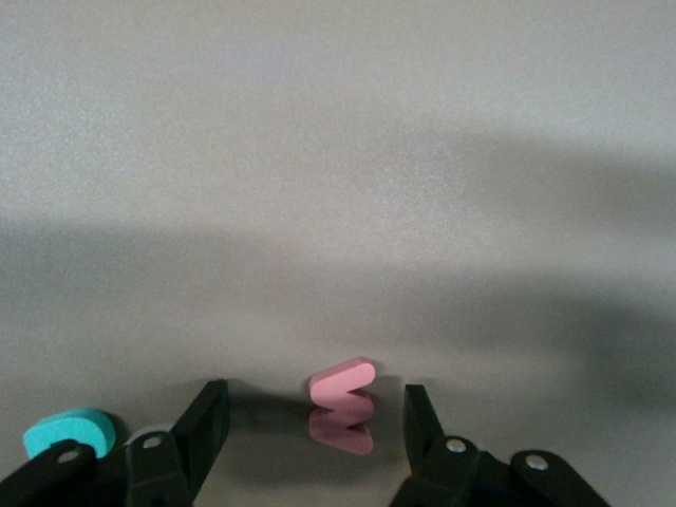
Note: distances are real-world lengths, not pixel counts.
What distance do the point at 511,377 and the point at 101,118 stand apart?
0.182 m

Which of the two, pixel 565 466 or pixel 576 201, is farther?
pixel 576 201

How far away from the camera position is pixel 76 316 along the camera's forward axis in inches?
5.63

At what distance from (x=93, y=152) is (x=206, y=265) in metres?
0.054

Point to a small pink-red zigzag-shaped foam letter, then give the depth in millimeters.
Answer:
[342, 382], 151 millimeters

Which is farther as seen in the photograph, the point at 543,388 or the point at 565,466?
the point at 543,388

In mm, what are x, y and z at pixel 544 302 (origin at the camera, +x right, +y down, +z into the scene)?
(82, 18, 165)

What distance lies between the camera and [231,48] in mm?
142

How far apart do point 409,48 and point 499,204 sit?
6.8cm

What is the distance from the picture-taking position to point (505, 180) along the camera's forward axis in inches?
6.25

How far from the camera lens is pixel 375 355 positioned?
0.520 feet

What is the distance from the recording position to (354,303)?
0.155 m

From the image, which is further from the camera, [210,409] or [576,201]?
[576,201]

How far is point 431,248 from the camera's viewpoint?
0.157 m

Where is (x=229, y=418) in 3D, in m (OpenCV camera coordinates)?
(-0.042, 0.060, 0.153)

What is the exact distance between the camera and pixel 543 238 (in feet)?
0.534

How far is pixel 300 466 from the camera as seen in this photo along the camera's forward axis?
15.9cm

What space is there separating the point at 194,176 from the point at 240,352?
0.066 meters
